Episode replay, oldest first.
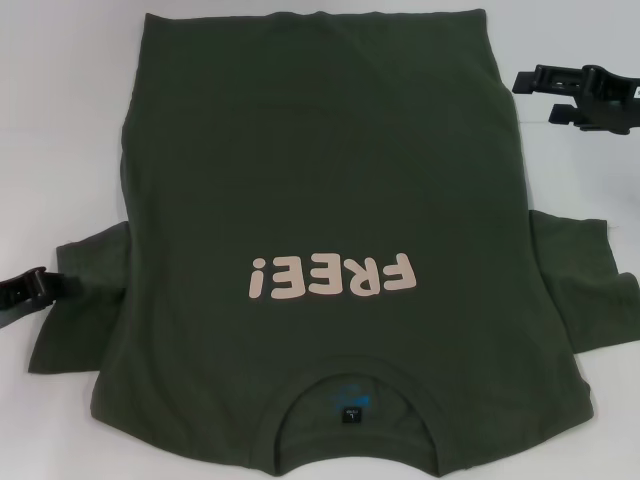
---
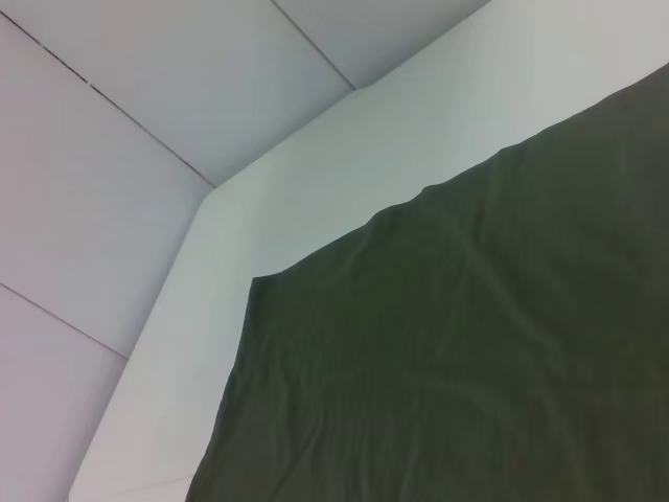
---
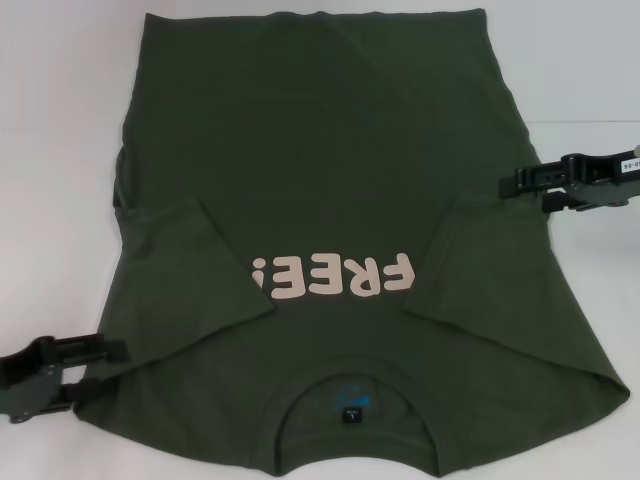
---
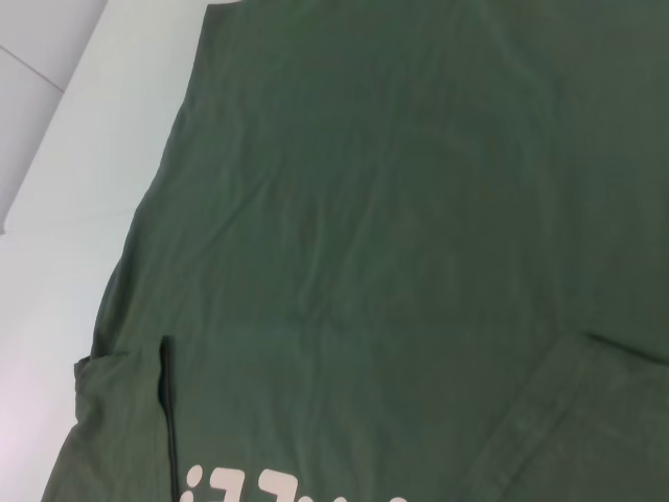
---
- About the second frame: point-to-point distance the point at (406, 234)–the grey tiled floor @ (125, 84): 65.4 cm
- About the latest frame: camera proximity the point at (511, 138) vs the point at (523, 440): The point at (523, 440)
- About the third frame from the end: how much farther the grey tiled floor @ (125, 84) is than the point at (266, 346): 36.4 cm
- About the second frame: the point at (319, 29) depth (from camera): 91.0 cm
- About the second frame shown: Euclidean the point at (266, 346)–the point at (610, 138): 39.8 cm
